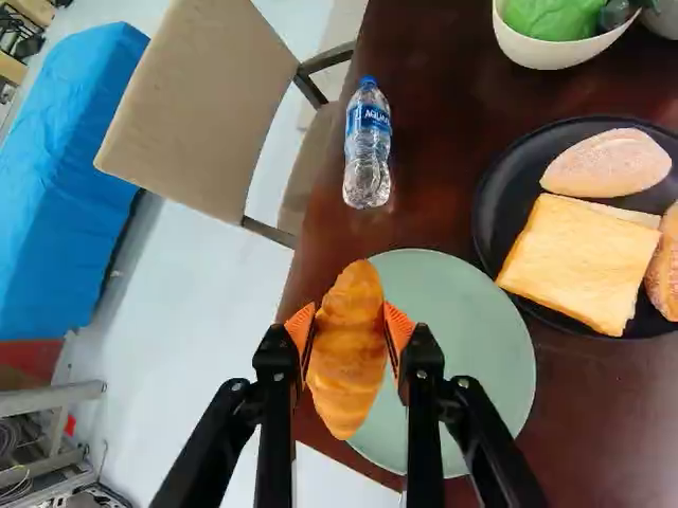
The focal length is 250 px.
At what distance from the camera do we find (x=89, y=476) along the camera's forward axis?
1352 millimetres

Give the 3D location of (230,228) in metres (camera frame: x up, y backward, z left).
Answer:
(0.204, -1.403, 0.657)

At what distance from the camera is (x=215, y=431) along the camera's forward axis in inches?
3.90

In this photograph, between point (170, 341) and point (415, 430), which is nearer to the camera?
point (415, 430)

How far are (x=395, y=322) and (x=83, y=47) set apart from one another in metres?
2.34

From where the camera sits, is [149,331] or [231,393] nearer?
[231,393]

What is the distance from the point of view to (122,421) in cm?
140.2

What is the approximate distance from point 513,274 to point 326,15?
200.7 cm

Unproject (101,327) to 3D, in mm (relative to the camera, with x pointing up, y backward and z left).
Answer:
(-410, -1615, 1611)

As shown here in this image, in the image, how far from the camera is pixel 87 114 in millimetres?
1228

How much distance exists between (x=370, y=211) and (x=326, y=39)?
5.486 feet

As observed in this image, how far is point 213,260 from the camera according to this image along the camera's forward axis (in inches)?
54.98

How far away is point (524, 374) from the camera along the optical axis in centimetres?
26.1

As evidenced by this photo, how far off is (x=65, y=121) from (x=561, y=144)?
6.650ft

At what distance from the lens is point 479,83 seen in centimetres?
36.1

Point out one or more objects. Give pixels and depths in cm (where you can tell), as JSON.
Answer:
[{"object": "water bottle", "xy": [368, 147]}, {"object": "bare green plate", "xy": [466, 339], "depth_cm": 29.2}, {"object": "beige chair", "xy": [207, 101], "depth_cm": 54.8}, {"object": "black plate", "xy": [493, 202], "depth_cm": 31.4}, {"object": "golden-brown croissant", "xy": [348, 356], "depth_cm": 15.2}]

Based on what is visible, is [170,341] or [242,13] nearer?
[242,13]

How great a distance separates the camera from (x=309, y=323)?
16.7 centimetres
